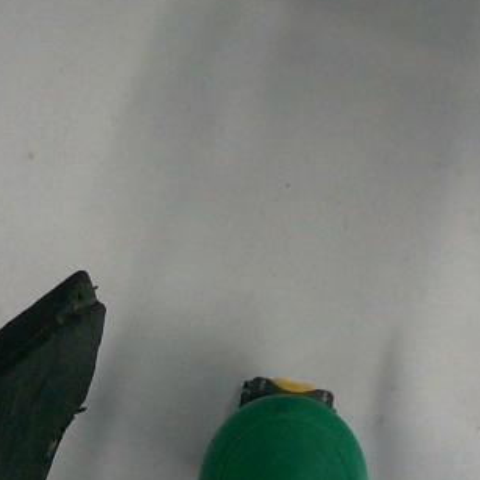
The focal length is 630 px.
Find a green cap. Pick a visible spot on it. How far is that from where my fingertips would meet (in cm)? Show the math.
Where the fingertips would meet: pixel (355, 291), depth ≈ 10.1 cm
Green cap: pixel (283, 472), depth ≈ 13.9 cm
Forward = object depth - fingertip depth = 13.9 - 10.1 = 3.8 cm
Right of the fingertips ≈ -1.3 cm
Down from the fingertips ≈ 4.9 cm
Straight-line distance = √(forward² + right² + down²) = √(3.8² + (-1.3)² + 4.9²) = 6.3 cm
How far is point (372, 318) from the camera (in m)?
0.227
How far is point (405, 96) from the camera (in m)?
0.257
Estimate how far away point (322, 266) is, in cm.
23.2
